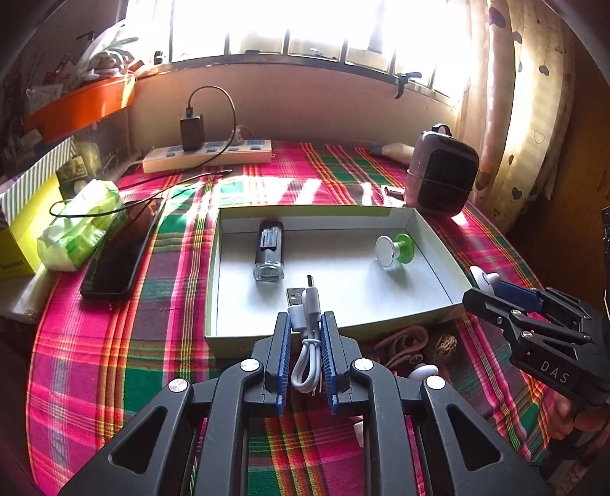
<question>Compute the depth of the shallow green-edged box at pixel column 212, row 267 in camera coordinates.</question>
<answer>Maybe 18.0 centimetres.</answer>
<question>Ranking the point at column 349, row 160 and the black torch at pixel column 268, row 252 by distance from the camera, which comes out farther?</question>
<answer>The point at column 349, row 160 is more distant.</answer>
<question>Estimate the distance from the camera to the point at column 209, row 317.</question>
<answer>The point at column 209, row 317 sits about 15.1 centimetres away.</answer>
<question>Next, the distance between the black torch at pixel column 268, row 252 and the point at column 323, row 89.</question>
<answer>47.3 centimetres or so.</answer>
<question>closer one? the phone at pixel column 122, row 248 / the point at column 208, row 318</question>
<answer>the point at column 208, row 318</answer>
